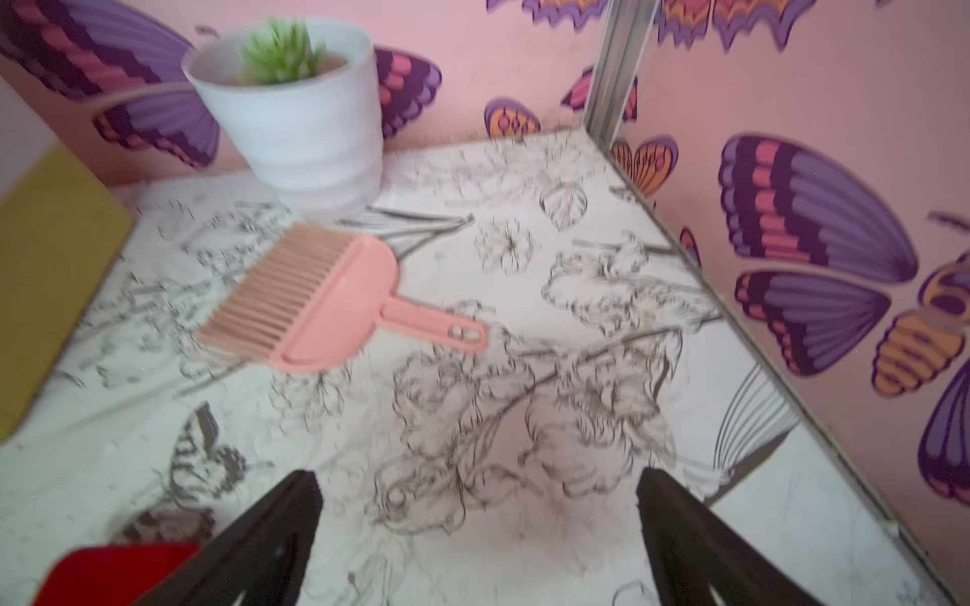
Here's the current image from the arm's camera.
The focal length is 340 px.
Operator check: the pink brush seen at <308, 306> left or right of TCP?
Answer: The pink brush seen at <308, 306> lies to the gripper's left.
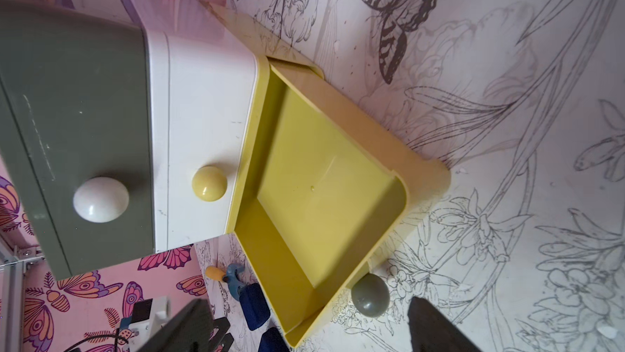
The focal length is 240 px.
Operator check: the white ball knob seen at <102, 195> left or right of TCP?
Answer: The white ball knob seen at <102, 195> lies to the gripper's left.
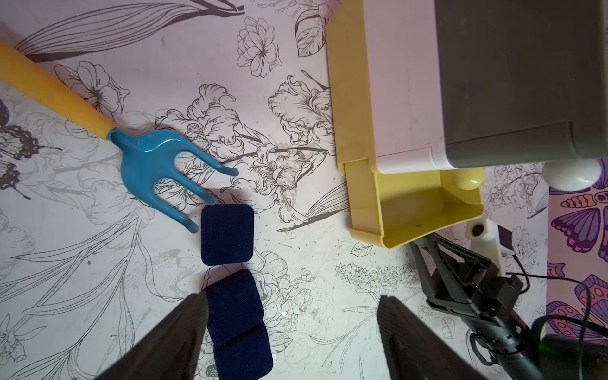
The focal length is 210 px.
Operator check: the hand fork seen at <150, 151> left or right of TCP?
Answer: The hand fork seen at <150, 151> lies to the gripper's left.
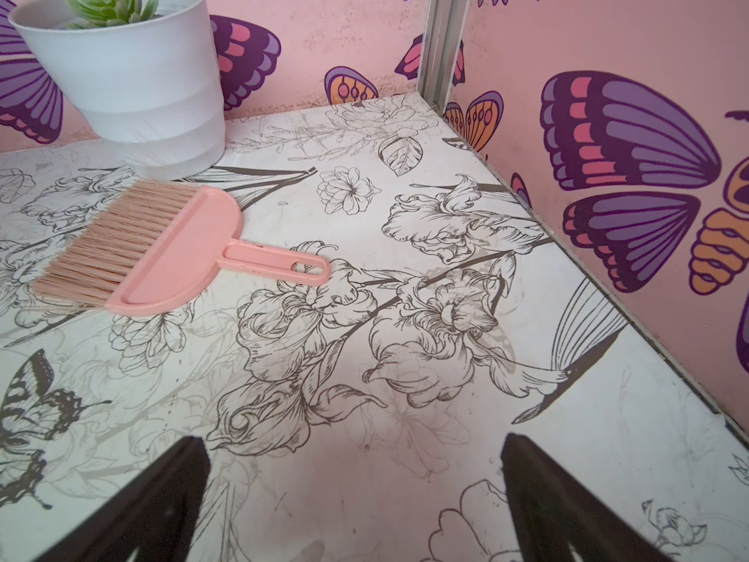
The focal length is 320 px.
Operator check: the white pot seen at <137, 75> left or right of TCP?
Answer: The white pot seen at <137, 75> lies to the gripper's left.
